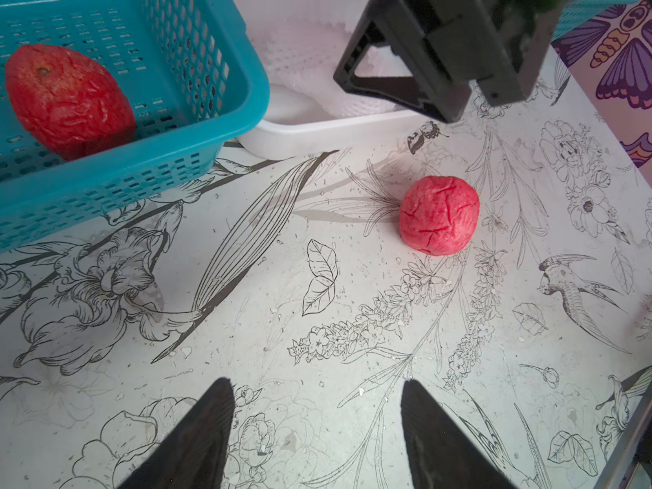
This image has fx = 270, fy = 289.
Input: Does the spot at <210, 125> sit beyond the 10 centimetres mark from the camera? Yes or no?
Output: yes
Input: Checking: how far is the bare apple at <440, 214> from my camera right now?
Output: I'd estimate 23.6 centimetres.
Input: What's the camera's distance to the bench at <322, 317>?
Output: It's 24.6 centimetres away.
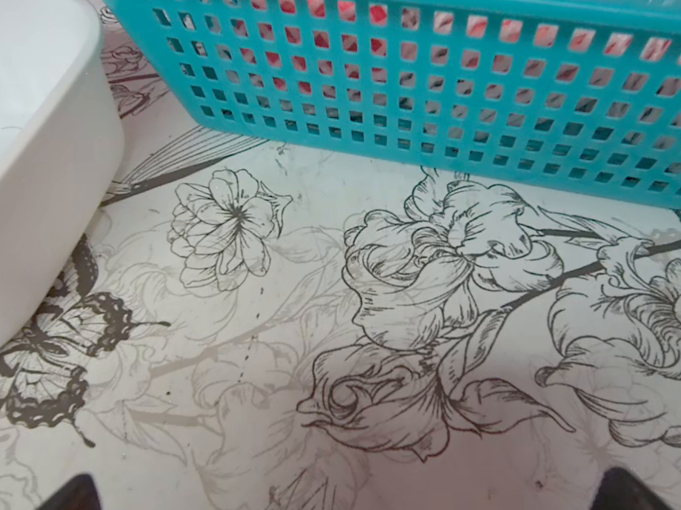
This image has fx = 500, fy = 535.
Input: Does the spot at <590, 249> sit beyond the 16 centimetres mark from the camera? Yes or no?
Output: yes
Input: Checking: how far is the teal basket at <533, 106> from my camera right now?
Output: I'd estimate 18.0 centimetres.
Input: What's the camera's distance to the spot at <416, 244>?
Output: It's 21.6 centimetres away.
